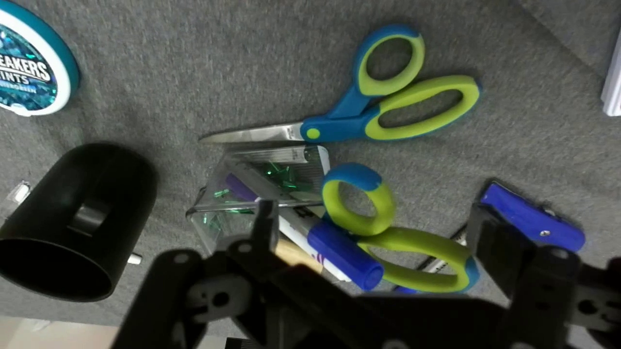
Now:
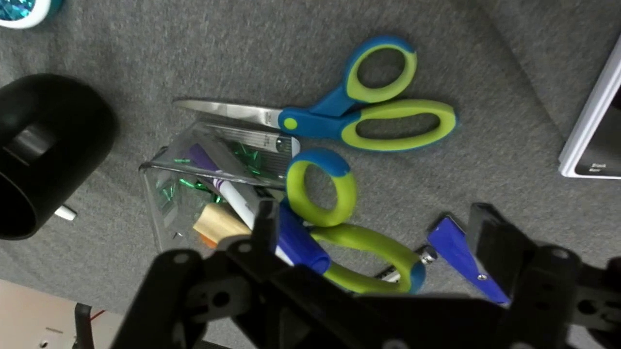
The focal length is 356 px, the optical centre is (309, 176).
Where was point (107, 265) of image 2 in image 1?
hidden
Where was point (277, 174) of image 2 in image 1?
[312, 182]
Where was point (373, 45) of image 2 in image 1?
[375, 39]
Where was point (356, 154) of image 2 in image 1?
[385, 146]
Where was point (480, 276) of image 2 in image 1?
[542, 232]
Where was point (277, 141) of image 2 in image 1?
[305, 152]
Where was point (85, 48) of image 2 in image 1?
[109, 113]
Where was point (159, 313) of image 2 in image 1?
on the gripper
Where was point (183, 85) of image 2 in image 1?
[204, 123]
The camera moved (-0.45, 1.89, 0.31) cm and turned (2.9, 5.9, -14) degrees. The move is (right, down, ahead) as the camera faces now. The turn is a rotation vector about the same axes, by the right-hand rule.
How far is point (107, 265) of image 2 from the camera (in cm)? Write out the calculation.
Same point in image 1: hidden, so can't triangulate
Depth by eye: about 45.8 cm
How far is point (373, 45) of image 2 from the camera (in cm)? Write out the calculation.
Same point in image 1: (375, 39)
Lens distortion: small
With the camera's turn undone = (375, 39) rotated by (-2.9, -5.9, 14) degrees = (365, 76)
Parallax in y = 76 - 45 = 31 px
Pixels from centre = 76 - 176 = -100 px
Depth = (focal length * move down - pixels from centre * move ahead) / parallax = (356 * 1.89 - (-100) * 0.31) / 31 = (672.84 - (-31)) / 31 = 703.84 / 31 = 22.7 cm
